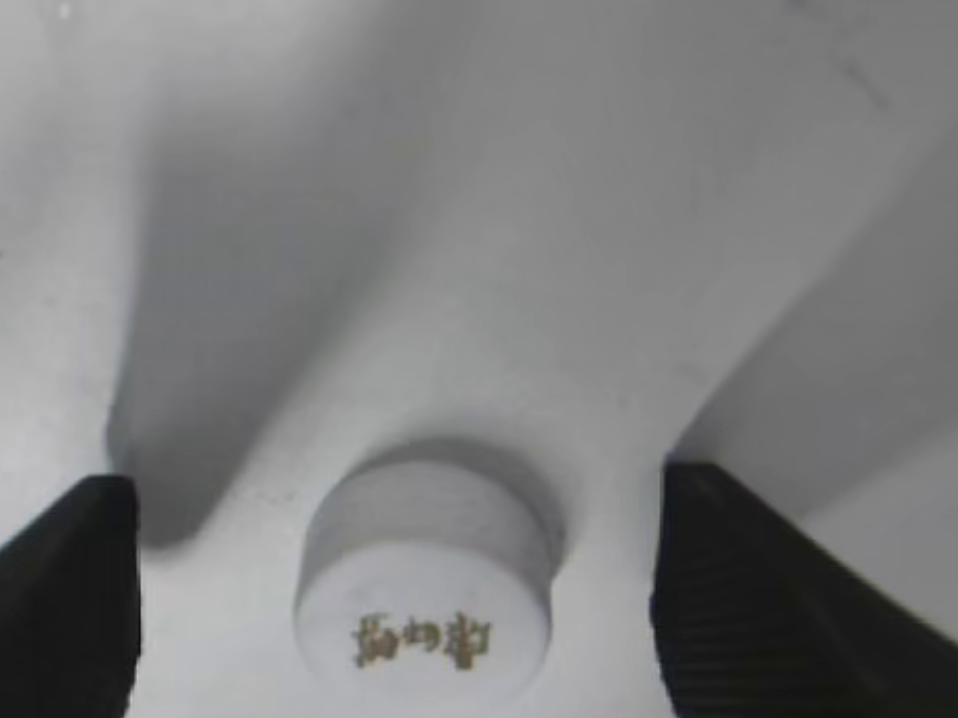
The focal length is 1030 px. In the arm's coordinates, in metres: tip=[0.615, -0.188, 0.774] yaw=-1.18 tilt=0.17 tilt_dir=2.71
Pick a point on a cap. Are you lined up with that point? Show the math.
Cap: pixel (427, 582)
Spot straight below the gripper: (404, 549)
Gap right in the image ≈ 0.004 m
Gap up in the image ≈ 0.005 m (as if seen from straight overhead; perspective puts the point's pixel below the landing spot)
Image right, in the arm's axes = (cos(yaw), sin(yaw)) = (cos(-1.18), sin(-1.18)) = (0.381, -0.925)
Image up, in the arm's axes = (-sin(yaw), cos(yaw)) = (0.925, 0.381)
Move = gap right * image right + gap up * image up = 0.004 * (0.381, -0.925) + 0.005 * (0.925, 0.381) = (0.006, -0.002) m
Goal = tip + move = (0.615, -0.188) + (0.006, -0.002) = (0.621, -0.190) m
Distance to move = sqrt(0.006^2 + (-0.002)^2) = 0.006 m
Lined up (within 0.02 m)? 0.006 < 0.02, so yes
